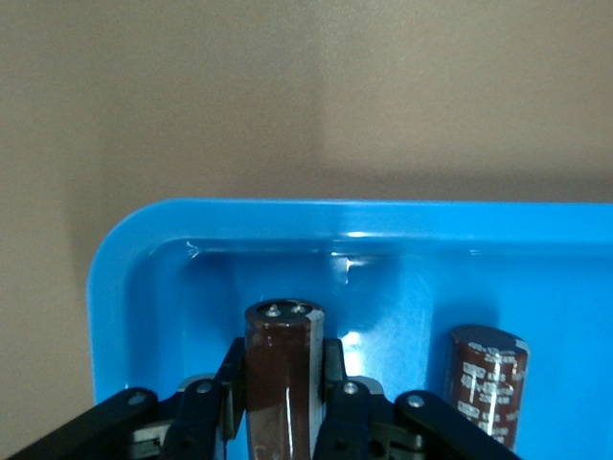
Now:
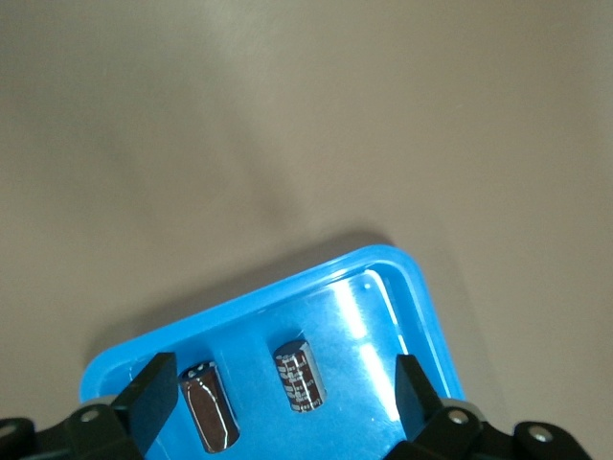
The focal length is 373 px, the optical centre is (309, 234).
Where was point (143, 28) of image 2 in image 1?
out of view
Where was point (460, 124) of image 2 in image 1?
out of view
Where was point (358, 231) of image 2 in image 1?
out of view
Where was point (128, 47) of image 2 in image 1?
out of view
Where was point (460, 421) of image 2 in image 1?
on the gripper
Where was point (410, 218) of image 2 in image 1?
out of view
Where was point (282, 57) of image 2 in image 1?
out of view
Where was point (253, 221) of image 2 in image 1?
[509, 89]
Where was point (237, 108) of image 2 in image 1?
out of view
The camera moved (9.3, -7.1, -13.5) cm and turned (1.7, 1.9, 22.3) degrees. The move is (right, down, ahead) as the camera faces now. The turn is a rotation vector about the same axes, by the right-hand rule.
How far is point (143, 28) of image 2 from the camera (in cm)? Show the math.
In image 1: out of view, so can't triangulate
Estimated depth: about 26.9 cm
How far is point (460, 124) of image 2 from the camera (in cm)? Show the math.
In image 1: out of view, so can't triangulate
Estimated depth: about 30.1 cm
